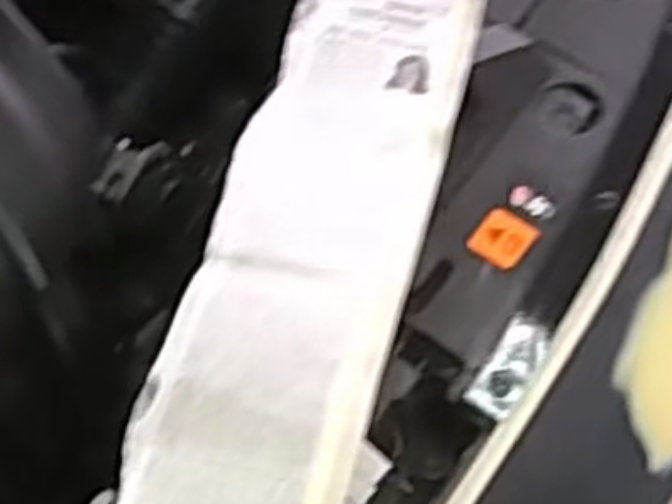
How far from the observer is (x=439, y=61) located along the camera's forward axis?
31.30 inches

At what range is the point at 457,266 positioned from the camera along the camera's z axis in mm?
766

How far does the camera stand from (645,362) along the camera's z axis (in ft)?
2.469

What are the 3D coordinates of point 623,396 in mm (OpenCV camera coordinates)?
(176, 91, 739)

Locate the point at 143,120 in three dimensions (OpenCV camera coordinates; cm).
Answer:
(-14.9, -10.0, 88.0)

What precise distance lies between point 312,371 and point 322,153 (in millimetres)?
183

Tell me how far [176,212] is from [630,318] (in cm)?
34.3

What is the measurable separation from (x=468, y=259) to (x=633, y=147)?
5.25 inches

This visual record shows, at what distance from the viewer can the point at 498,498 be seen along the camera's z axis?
2.241 feet

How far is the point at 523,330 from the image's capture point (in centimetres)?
73.5

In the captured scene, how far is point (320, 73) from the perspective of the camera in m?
0.785

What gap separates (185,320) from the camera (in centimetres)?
62.2

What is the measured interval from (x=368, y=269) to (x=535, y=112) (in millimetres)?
224

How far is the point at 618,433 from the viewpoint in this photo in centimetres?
73.4

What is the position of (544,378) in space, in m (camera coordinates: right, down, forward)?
(0.124, 0.078, 0.717)

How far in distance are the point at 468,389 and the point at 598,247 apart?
12.8 cm

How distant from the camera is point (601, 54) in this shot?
829 mm
